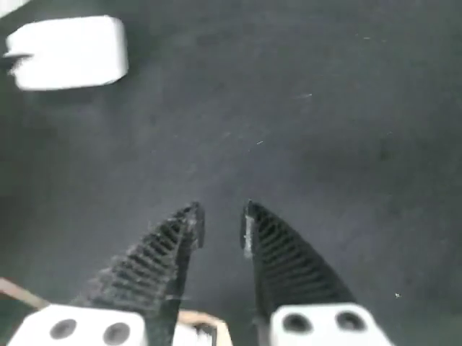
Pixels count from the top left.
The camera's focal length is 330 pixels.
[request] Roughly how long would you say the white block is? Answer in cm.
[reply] 6.0 cm.
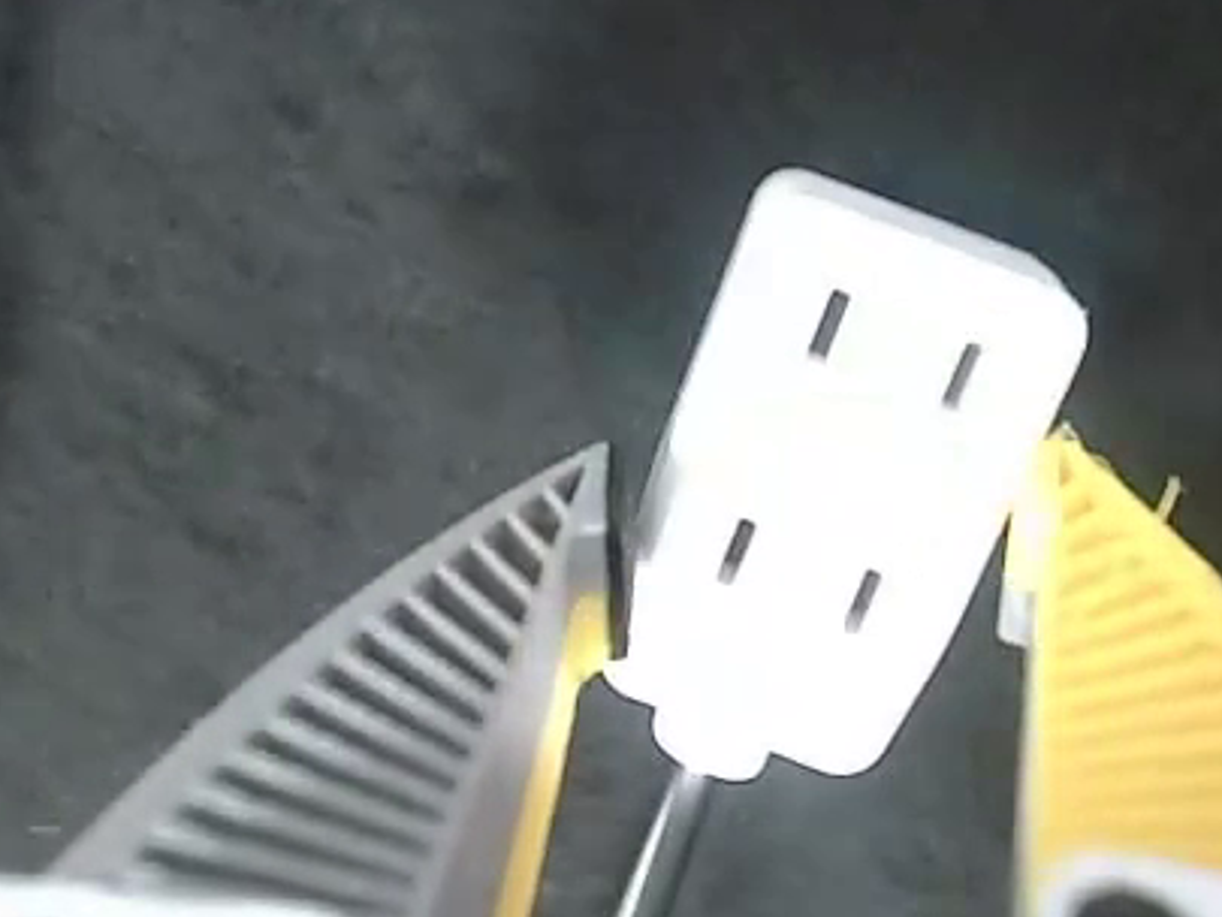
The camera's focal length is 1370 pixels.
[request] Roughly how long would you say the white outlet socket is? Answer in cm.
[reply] 5.7 cm.
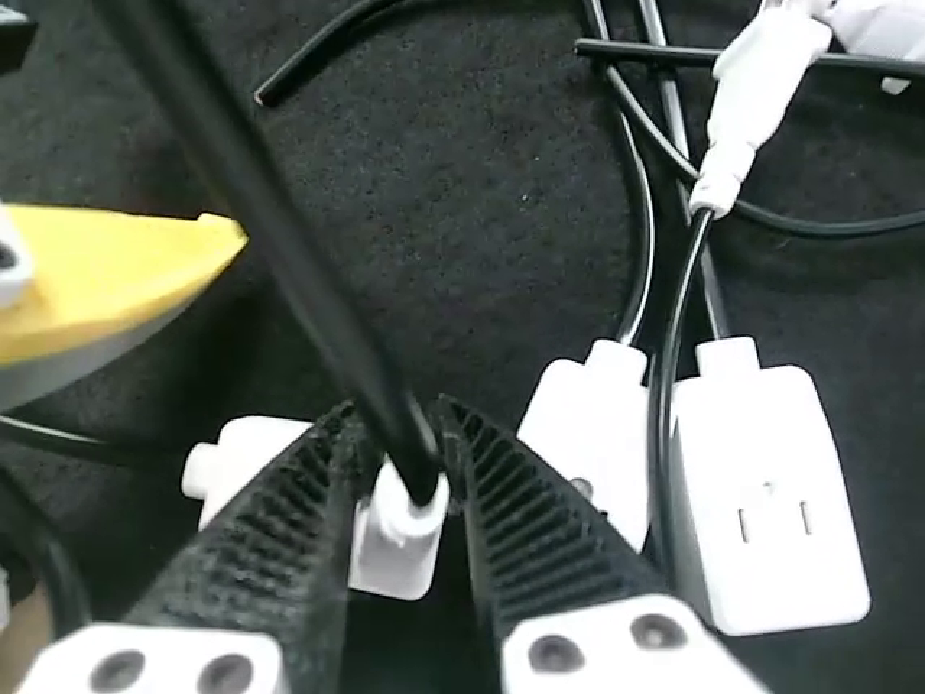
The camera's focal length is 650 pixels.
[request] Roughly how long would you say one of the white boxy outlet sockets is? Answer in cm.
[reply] 5.9 cm.
